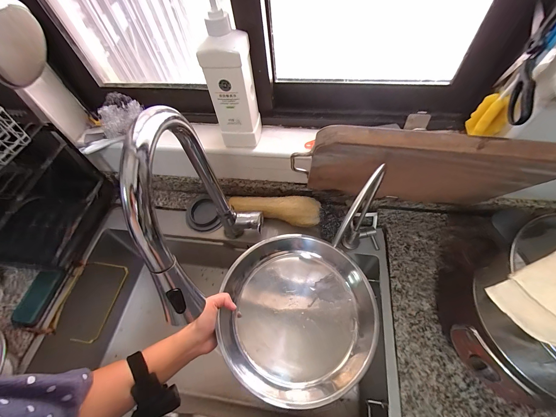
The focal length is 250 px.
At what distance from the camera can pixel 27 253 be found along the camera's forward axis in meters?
0.615

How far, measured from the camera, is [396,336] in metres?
0.496

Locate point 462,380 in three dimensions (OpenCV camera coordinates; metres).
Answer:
(0.330, 0.308, 0.453)

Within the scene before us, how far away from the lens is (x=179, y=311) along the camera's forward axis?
0.996ft

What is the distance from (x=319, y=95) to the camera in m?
0.575

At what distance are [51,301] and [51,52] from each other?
0.557 meters

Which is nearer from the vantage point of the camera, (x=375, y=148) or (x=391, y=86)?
(x=375, y=148)

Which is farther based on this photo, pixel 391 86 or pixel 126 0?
pixel 126 0

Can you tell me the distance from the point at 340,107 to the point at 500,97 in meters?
0.285

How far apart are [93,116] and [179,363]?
64.2 centimetres

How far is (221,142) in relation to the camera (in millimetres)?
617

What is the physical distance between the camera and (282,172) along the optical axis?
0.616 metres

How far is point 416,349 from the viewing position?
0.482m

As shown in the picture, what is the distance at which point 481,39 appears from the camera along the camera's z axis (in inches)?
18.12

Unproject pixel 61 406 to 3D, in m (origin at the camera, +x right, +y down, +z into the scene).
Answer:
(-0.264, 0.242, 0.309)

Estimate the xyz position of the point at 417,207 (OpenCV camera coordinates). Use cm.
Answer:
(34.4, -0.4, 62.5)

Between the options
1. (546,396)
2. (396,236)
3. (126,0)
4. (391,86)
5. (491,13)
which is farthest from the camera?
(126,0)

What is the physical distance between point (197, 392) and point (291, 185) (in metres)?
0.582

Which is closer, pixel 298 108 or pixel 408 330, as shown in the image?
pixel 408 330

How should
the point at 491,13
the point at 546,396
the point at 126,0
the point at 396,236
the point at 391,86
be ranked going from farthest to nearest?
the point at 126,0 > the point at 396,236 > the point at 391,86 > the point at 491,13 > the point at 546,396

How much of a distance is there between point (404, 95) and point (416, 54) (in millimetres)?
378

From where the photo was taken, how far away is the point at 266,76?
535 millimetres

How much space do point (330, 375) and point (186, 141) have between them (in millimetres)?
432
